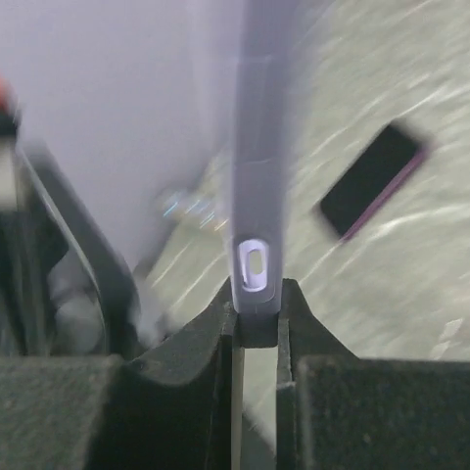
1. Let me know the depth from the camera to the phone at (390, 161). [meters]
0.469
